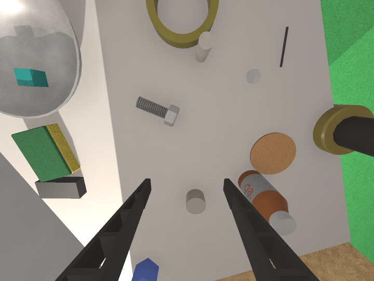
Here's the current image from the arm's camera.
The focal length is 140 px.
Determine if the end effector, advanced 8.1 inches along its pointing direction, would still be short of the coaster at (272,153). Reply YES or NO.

NO

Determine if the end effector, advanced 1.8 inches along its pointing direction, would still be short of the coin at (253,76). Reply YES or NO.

YES

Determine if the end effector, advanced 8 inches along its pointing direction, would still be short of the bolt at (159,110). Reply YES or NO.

NO

